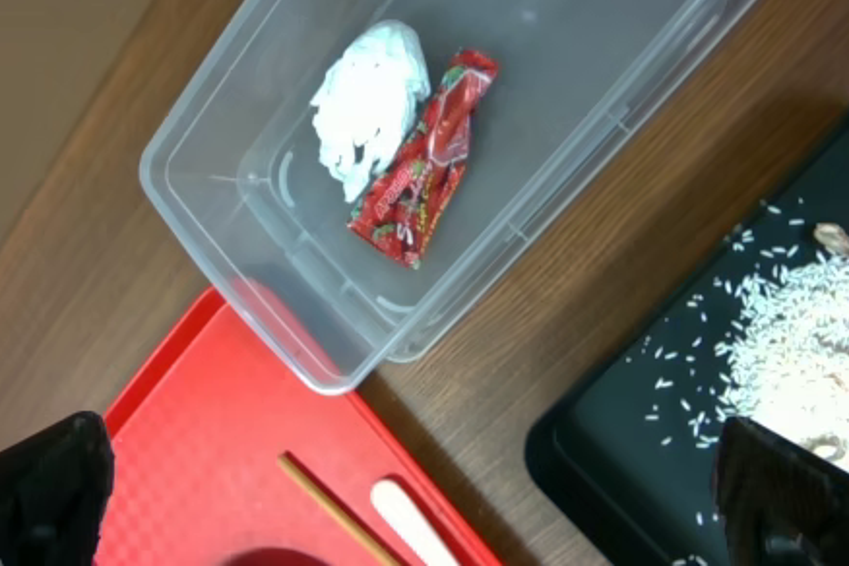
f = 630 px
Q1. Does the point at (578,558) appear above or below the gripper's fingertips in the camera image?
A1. In the camera image, the point at (578,558) is below the gripper's fingertips.

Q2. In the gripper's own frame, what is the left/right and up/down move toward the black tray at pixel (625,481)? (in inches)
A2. Go 4.7 in to the right and 8.4 in down.

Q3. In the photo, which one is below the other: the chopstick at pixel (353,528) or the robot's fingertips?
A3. In the photo, the chopstick at pixel (353,528) is below the robot's fingertips.

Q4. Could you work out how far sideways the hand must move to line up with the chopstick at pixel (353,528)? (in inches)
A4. 1.5 in to the left, more or less.

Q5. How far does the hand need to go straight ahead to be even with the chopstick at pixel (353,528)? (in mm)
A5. 217 mm in the pointing direction.

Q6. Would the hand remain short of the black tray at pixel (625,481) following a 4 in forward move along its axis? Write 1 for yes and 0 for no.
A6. 1

